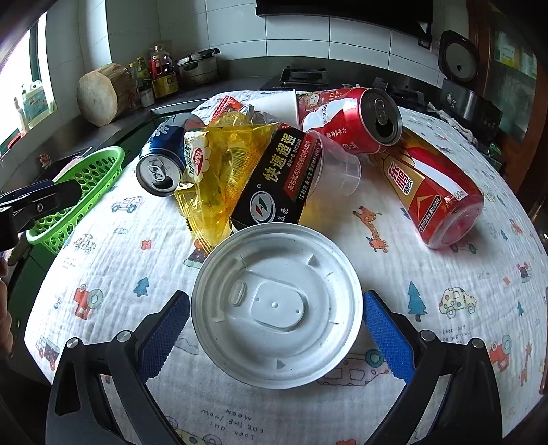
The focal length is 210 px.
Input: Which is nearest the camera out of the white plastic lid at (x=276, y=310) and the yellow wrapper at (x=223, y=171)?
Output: white plastic lid
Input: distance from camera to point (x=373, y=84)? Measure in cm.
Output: 74.4
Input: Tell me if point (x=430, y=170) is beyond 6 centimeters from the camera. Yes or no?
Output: yes
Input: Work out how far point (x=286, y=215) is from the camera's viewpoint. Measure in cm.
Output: 14.4
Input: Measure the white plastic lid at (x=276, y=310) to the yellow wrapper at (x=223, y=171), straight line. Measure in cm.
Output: 10.0
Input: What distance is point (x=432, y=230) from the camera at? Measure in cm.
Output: 13.2
